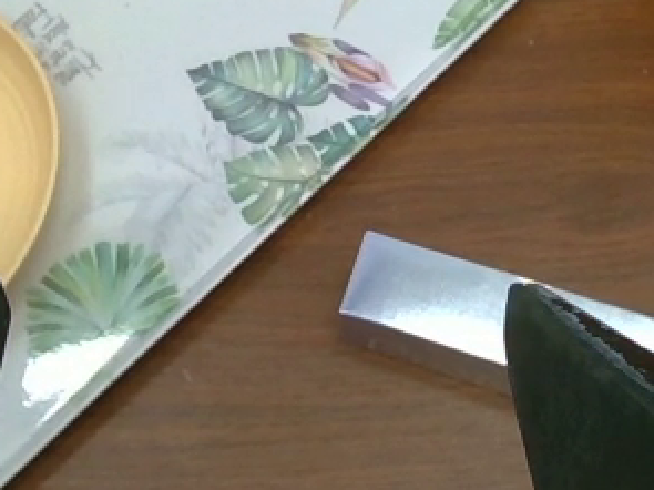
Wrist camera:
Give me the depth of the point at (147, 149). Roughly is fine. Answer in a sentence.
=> Measured from the camera, the point at (147, 149) is 16 inches away.
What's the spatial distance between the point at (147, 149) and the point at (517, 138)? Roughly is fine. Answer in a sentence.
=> The estimated distance from the point at (517, 138) to the point at (147, 149) is 7 inches.
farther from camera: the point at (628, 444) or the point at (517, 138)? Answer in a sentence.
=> Comparing the point at (628, 444) with the point at (517, 138), the object at greater depth is the point at (517, 138).
